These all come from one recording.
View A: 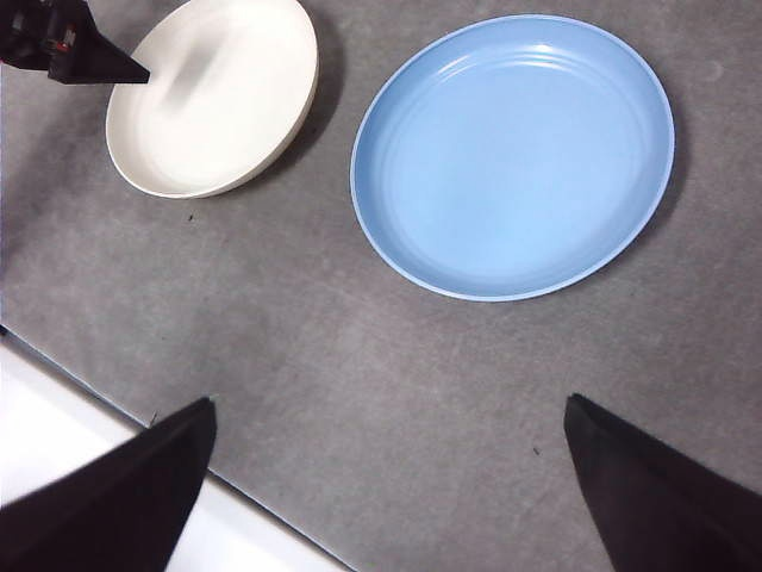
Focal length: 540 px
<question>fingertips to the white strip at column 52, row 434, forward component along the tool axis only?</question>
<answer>0.237 m</answer>
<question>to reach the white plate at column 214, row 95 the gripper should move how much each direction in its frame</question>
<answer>left 0.151 m, up 0.055 m and forward 0.387 m</answer>
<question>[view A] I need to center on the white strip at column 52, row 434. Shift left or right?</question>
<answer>left</answer>
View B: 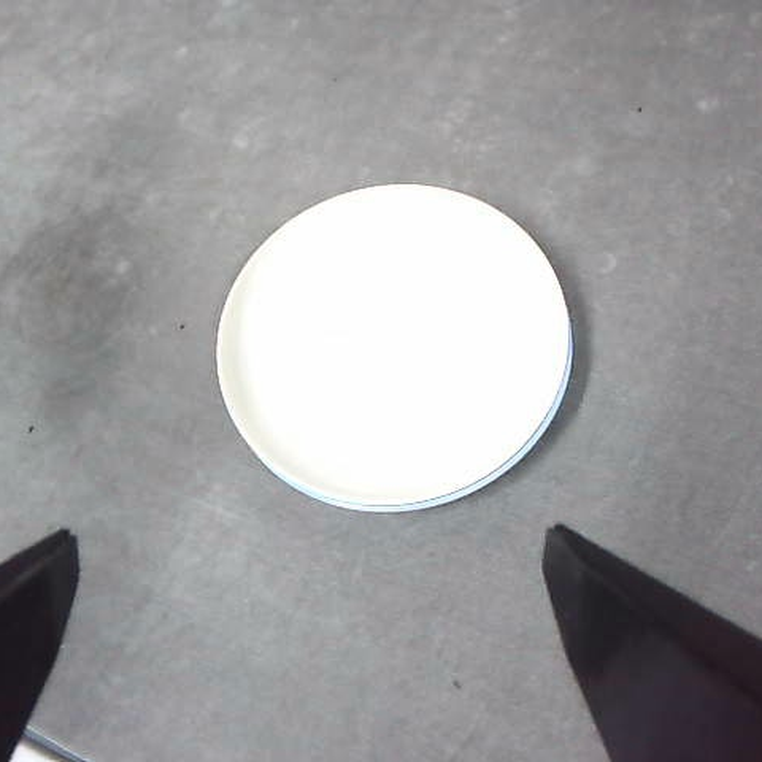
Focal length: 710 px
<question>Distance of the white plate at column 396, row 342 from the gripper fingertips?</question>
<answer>0.330 m</answer>
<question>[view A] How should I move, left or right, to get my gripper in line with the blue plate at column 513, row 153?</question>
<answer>right</answer>
